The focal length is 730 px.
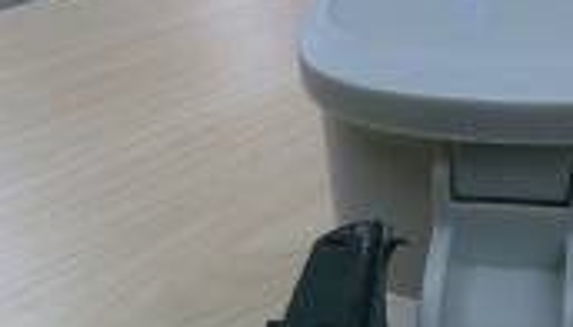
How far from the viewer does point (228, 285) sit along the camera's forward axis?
247 millimetres

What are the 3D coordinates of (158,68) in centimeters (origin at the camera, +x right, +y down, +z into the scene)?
(-6.4, -4.9, 40.9)

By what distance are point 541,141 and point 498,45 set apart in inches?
0.59

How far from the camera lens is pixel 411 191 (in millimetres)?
99

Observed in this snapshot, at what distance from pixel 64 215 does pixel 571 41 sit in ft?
0.797

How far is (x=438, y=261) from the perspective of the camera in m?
0.089

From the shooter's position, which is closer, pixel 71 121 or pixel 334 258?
pixel 334 258

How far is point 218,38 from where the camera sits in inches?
17.22

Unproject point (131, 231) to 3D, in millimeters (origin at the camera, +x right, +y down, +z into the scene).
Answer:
(-55, 26, 282)

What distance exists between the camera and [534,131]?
0.082 m

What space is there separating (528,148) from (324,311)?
0.032 metres

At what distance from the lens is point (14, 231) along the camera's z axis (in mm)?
293

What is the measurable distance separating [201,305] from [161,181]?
0.270ft

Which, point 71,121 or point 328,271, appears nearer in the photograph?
point 328,271

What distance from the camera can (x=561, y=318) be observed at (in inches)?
3.23

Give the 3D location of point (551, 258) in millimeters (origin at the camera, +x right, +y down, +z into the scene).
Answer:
(33, 12, 87)

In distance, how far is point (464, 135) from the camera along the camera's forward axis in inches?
3.32

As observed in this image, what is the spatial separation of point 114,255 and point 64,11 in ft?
0.916

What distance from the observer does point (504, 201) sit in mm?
88

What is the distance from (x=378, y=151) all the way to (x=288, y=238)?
168 millimetres
